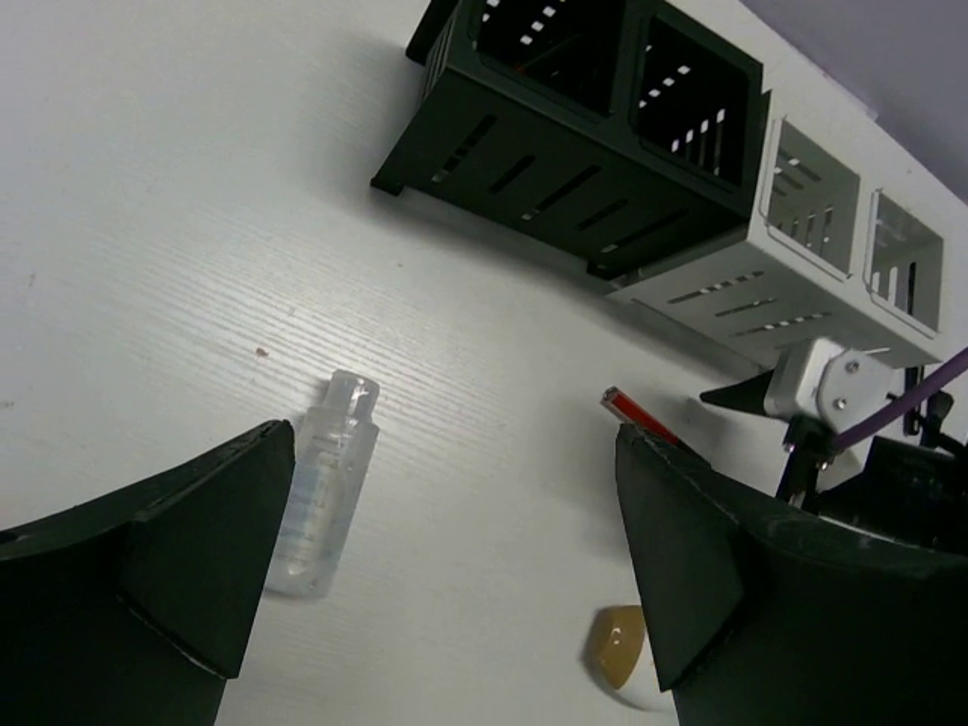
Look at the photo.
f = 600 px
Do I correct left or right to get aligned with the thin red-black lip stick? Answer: right
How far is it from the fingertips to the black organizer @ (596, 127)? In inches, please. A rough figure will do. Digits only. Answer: 8
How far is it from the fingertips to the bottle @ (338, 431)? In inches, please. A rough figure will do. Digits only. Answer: 7
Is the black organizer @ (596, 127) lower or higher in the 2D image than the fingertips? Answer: higher
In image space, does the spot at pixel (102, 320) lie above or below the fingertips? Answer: above
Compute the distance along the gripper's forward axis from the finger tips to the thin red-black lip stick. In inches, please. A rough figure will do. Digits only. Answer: 7
